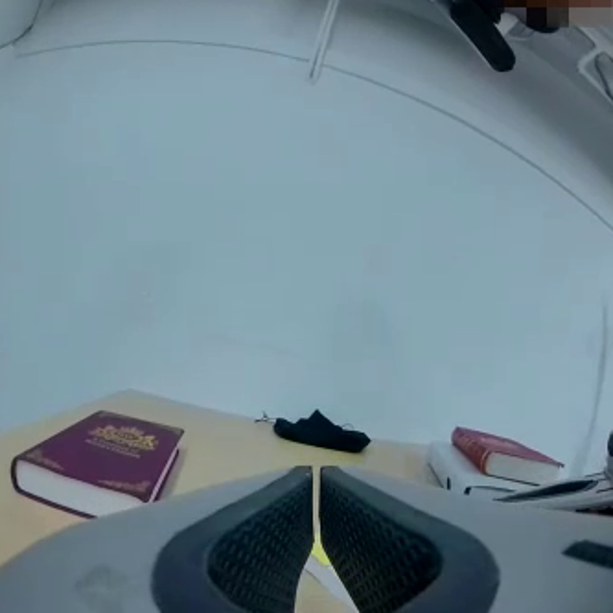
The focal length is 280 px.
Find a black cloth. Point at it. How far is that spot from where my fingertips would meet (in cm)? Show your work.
Where the fingertips would meet: pixel (329, 459), depth ≈ 11.0 cm
Black cloth: pixel (313, 429), depth ≈ 72.5 cm
Ahead = object depth − fingertip depth = 72.5 − 11.0 = 61.5 cm
Right of the fingertips ≈ 0.2 cm
Down from the fingertips ≈ 21.1 cm
Straight-line distance = √(ahead² + right² + down²) = √(61.5² + 0.2² + 21.1²) = 65.0 cm
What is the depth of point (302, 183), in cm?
83.9
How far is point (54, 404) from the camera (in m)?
0.68
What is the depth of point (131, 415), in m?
0.54
